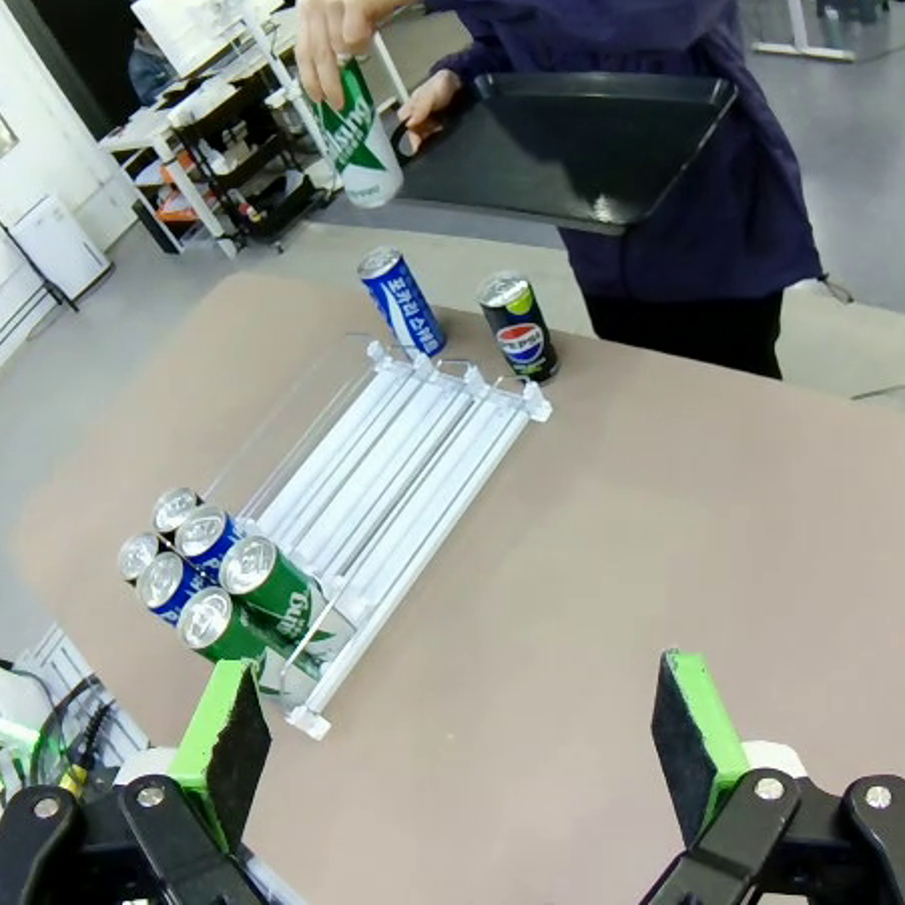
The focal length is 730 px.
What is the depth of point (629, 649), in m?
0.54
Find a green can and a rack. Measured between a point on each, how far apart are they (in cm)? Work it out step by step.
Green can: at (279, 594), depth ≈ 53.5 cm
Rack: at (360, 494), depth ≈ 72.8 cm
Offset in the image plane ≈ 7.2 cm
Depth offset = 72.8 - 53.5 = 19.3 cm
Straight-line distance = √(offset in the image plane² + depth offset²) = √(7.2² + 19.3²) = 20.6 cm
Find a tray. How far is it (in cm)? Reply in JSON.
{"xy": [586, 151], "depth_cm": 72.8}
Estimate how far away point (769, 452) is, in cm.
59.1
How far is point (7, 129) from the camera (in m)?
3.20
